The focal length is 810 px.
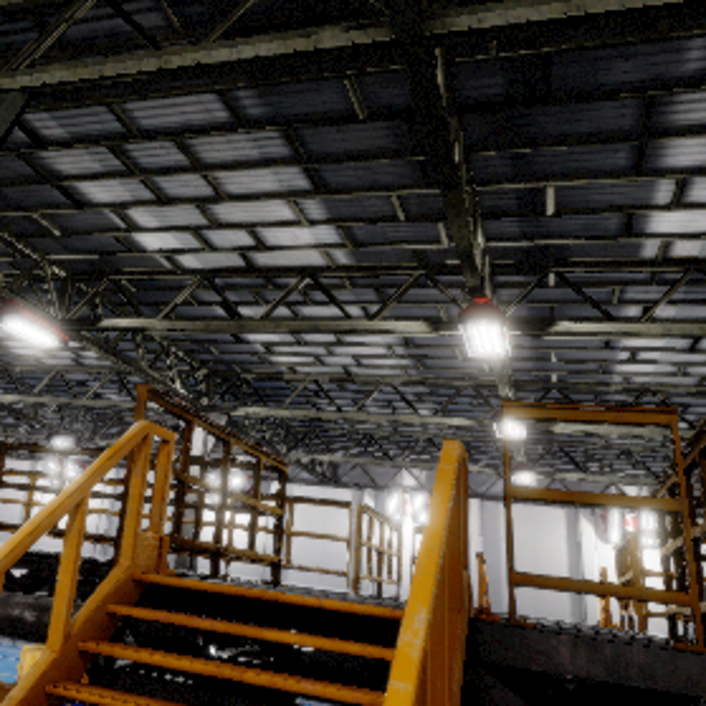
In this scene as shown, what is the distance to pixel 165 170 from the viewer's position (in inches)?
414

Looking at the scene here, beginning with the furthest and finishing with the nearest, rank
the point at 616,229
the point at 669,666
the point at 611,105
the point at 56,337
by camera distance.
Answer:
1. the point at 56,337
2. the point at 616,229
3. the point at 611,105
4. the point at 669,666

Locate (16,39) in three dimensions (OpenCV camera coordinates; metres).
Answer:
(-3.53, -3.29, 7.65)

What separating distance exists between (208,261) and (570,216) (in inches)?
233

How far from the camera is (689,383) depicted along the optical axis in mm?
19765

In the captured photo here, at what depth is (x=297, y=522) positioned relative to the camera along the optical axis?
36119mm

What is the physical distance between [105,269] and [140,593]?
9.79 metres

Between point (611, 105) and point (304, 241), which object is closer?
point (611, 105)

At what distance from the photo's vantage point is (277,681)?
470cm

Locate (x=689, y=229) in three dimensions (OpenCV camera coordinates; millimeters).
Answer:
(4345, -1776, 11840)

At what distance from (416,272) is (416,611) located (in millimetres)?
10003

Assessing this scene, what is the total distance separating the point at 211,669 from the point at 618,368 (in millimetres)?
15569

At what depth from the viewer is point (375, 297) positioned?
1537 centimetres

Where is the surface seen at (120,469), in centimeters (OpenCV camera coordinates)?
(-1110, 537, 3825)

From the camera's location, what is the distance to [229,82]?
27.6ft

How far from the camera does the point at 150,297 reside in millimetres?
16211

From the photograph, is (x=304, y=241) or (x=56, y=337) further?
(x=56, y=337)

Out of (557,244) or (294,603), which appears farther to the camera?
(557,244)

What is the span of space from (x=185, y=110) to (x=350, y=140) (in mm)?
2022

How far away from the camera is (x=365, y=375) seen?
21.2m

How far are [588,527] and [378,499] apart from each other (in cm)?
771

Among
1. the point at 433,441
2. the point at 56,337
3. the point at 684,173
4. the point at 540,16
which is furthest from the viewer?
the point at 433,441

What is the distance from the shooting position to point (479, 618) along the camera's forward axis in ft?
18.6
